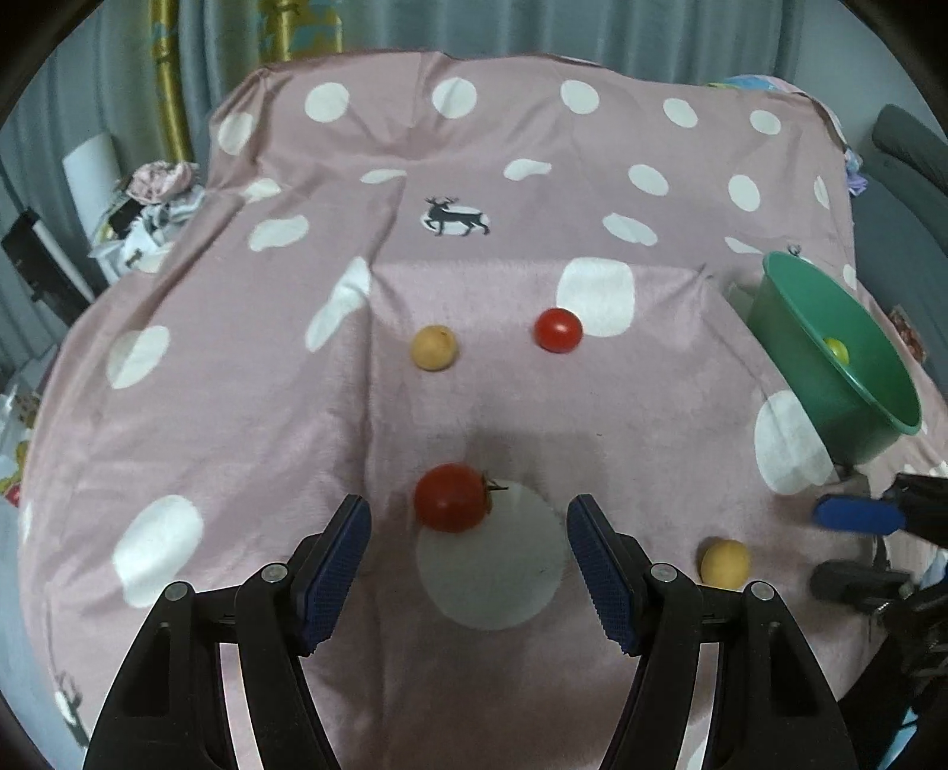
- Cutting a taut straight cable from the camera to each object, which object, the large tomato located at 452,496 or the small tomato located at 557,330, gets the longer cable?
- The small tomato.
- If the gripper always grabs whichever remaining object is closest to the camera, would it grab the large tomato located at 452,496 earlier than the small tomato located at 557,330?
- Yes.
